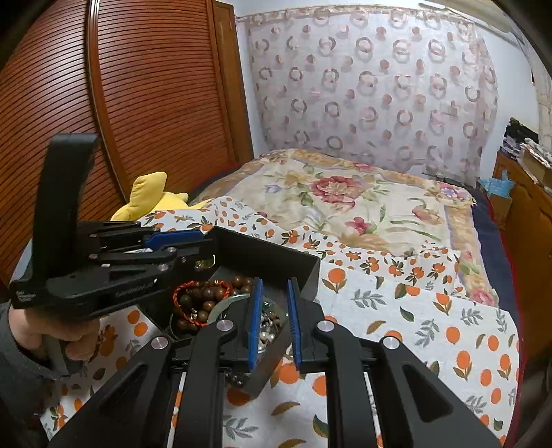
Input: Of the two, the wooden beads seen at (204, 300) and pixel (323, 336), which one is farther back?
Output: wooden beads seen at (204, 300)
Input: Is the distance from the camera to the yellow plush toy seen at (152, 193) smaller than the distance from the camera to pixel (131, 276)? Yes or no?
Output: No
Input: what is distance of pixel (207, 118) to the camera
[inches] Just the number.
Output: 39.3
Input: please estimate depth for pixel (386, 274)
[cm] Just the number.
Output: 52.0
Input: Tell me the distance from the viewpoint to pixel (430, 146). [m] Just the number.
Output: 1.350
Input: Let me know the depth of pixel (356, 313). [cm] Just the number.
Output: 19.5
